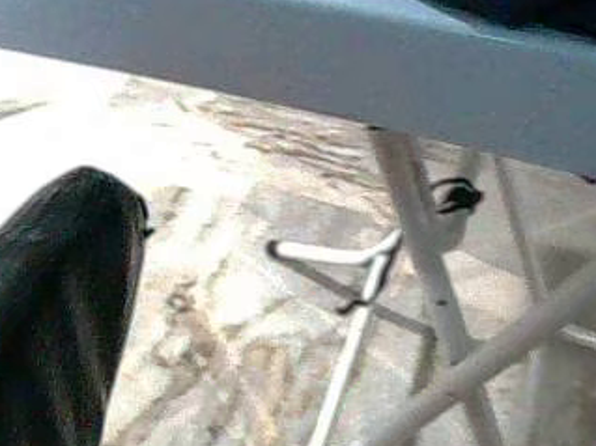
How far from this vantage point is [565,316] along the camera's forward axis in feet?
1.630

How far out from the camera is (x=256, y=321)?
3.572 feet

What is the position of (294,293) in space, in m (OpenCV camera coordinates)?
(-0.005, 0.106, 1.135)

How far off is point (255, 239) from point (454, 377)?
2.201 feet

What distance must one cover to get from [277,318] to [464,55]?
897mm

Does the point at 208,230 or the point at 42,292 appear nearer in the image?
the point at 42,292

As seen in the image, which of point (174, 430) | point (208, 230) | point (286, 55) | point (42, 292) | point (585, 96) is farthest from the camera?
point (208, 230)

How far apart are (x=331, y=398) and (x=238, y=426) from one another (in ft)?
0.398

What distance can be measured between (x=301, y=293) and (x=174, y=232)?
0.789ft

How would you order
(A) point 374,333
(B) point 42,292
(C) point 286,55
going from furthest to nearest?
(A) point 374,333 → (C) point 286,55 → (B) point 42,292

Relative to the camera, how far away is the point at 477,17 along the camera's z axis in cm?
22.4

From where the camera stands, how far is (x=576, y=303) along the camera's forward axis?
1.598 feet

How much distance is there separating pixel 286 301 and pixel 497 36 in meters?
0.926

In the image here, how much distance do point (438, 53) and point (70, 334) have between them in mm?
175

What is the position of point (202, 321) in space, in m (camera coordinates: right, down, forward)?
(-0.134, 0.140, 1.084)

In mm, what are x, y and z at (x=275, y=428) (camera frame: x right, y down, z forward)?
(-27, 256, 956)

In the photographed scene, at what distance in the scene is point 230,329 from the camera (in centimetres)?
107.7

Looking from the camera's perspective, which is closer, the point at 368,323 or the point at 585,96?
the point at 585,96

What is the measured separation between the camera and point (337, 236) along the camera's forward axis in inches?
48.88

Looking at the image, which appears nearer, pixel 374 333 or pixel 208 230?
pixel 374 333

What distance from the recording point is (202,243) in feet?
3.973

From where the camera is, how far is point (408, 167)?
54.8cm

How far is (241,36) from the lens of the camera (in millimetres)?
249
